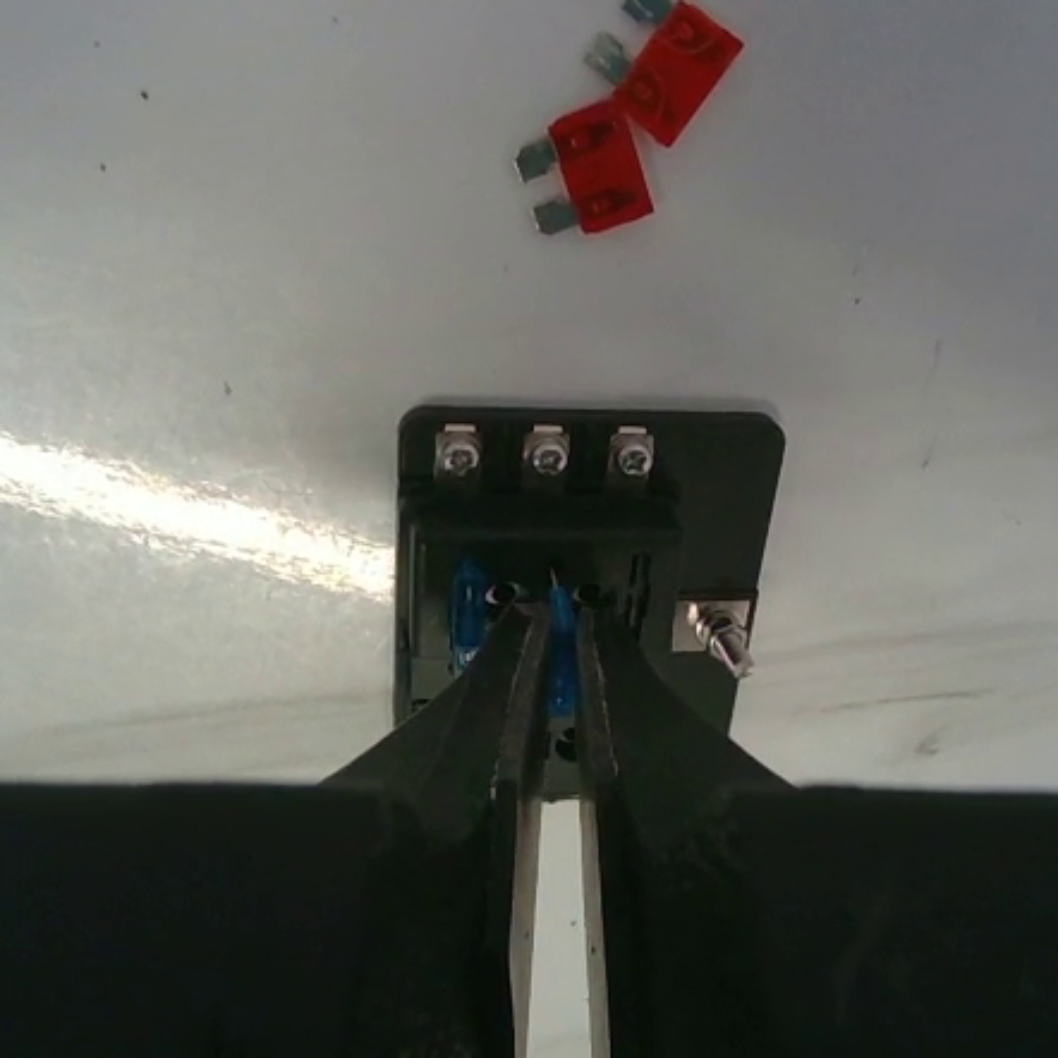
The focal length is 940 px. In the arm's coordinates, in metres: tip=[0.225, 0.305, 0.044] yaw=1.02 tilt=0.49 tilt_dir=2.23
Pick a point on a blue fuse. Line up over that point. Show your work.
Blue fuse: pixel (467, 592)
Where the gripper would land: (532, 591)
Gap right in the picture ≈ -0.012 m
Gap up in the picture ≈ 0.002 m
Picture right, in the arm's axes = (cos(yaw), sin(yaw)) = (cos(1.02), sin(1.02)) = (0.523, 0.852)
Picture up, in the arm's axes = (-sin(yaw), cos(yaw)) = (-0.852, 0.523)
Move = gap right × picture right + gap up × picture up = -0.012 × (0.523, 0.852) + 0.002 × (-0.852, 0.523) = (-0.008, -0.009) m
New position = tip + move = (0.225, 0.305) + (-0.008, -0.009) = (0.217, 0.296) m
Distance to move = √((-0.008)² + (-0.009)²) = 0.012 m
Lined up to begin with (within 0.02 m)? 0.012 < 0.02, so yes
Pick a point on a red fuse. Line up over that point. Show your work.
Red fuse: pixel (590, 142)
Where the gripper would land: (532, 591)
Gap right in the picture ≈ 0.012 m
Gap up in the picture ≈ 0.071 m
Picture right, in the arm's axes = (cos(yaw), sin(yaw)) = (cos(1.02), sin(1.02)) = (0.523, 0.852)
Picture up, in the arm's axes = (-sin(yaw), cos(yaw)) = (-0.852, 0.523)
Move = gap right × picture right + gap up × picture up = 0.012 × (0.523, 0.852) + 0.071 × (-0.852, 0.523) = (-0.054, 0.047) m
New position = tip + move = (0.225, 0.305) + (-0.054, 0.047) = (0.171, 0.352) m
Distance to move = √((-0.054)² + 0.047²) = 0.072 m
Lined up to begin with (within 0.02 m)? 0.072 ≥ 0.02, so no
